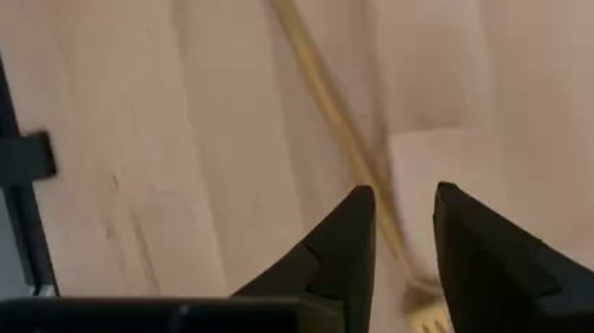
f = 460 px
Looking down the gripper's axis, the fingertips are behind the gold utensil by 6.8 centimeters.
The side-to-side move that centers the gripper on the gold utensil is 1.5 centimeters right.
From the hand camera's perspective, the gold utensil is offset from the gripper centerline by 9.0 centimeters down.
